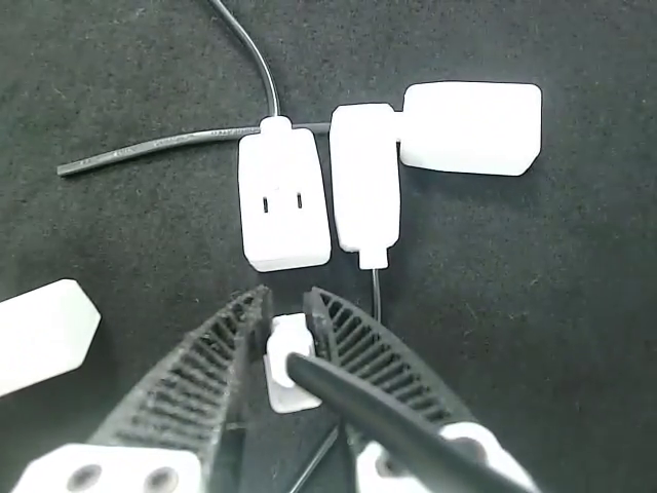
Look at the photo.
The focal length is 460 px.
How far is the spot at (648, 150) from where the picture was taken (cm)? Format: JSON
Answer:
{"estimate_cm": 18.7}
How far is the white outlet socket near (284, 201) from where the picture was taken (cm)? Format: JSON
Answer:
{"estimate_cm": 16.0}
How far is the spot at (550, 372) from where the picture was taken (cm)? Format: JSON
Answer:
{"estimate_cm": 16.9}
How far is the spot at (643, 252) from where the picture was taken (cm)? Format: JSON
Answer:
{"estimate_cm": 17.8}
How far is the spot at (406, 379) from where the picture was taken (cm)? Format: JSON
Answer:
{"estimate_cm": 9.3}
How far is the spot at (294, 130) from where the picture was taken (cm)? Format: JSON
Answer:
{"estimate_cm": 17.0}
